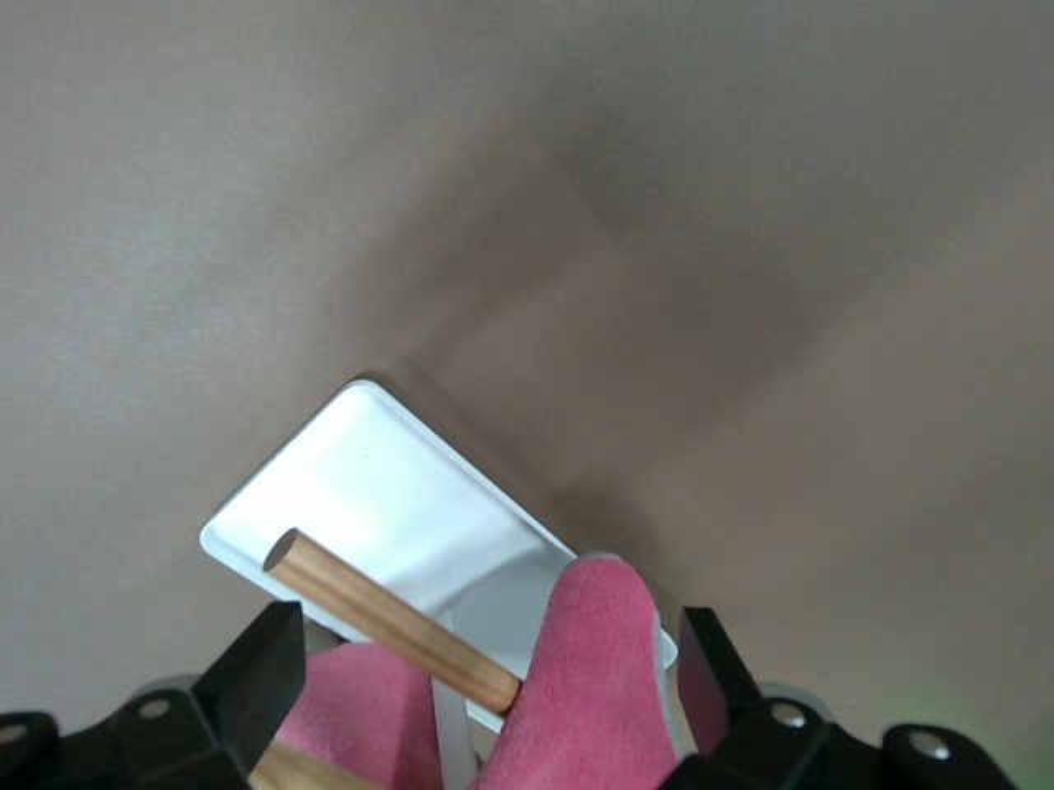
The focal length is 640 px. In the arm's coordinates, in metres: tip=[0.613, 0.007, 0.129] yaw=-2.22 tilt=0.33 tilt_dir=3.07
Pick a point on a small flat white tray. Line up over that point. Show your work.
Small flat white tray: at (373, 494)
Where the gripper would land: (452, 435)
Gap right in the picture ≈ -0.038 m
Gap up in the picture ≈ -0.025 m
Picture right, in the arm's axes = (cos(yaw), sin(yaw)) = (cos(-2.22), sin(-2.22)) = (-0.605, -0.797)
Picture up, in the arm's axes = (-sin(yaw), cos(yaw)) = (0.797, -0.605)
Move = gap right × picture right + gap up × picture up = -0.038 × (-0.605, -0.797) + (-0.025) × (0.797, -0.605) = (0.003, 0.045) m
Goal = tip + move = (0.613, 0.007) + (0.003, 0.045) = (0.616, 0.052) m
Length of the move = √(0.003² + 0.045²) = 0.045 m
Lined up already (within 0.02 m)? 0.045 ≥ 0.02, so no
